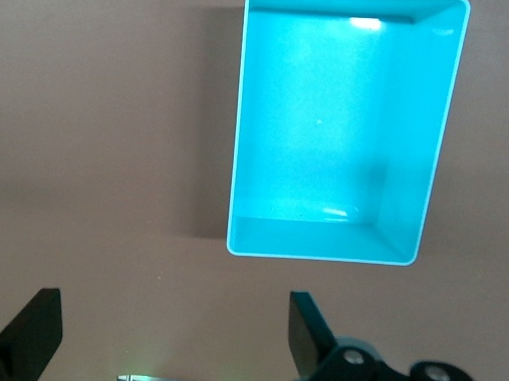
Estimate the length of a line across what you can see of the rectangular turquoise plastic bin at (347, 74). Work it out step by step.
Real size: about 24.9 cm
Edges: (238, 117), (443, 132)
Apparent size = sqrt((443 - 238)^2 + (132 - 117)^2) = 206 px
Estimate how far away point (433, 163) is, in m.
0.436
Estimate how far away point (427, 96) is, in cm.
45.8
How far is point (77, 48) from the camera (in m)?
0.532
